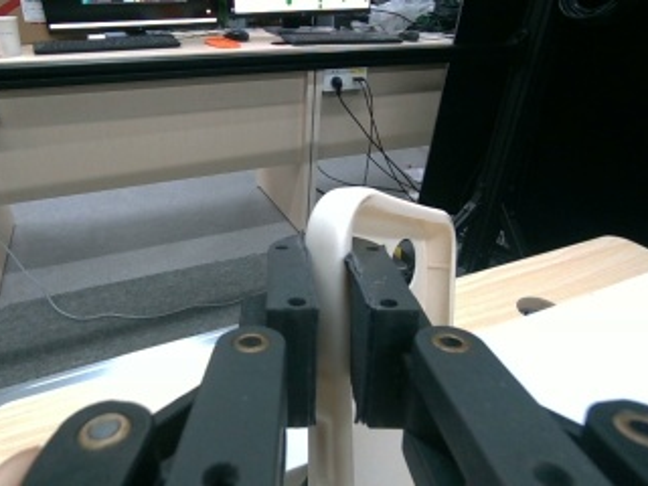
How far from the camera would you say the spot at pixel (515,264) is? Tell me briefly. -> 0.585 m from the camera.
Tell me how far into the scene the spot at pixel (636,322) sits, measured from the camera. Tell me briefly. -> Looks like 0.468 m.
0.4 m: is the spot at pixel (624,252) farther than that from the camera? -> Yes.
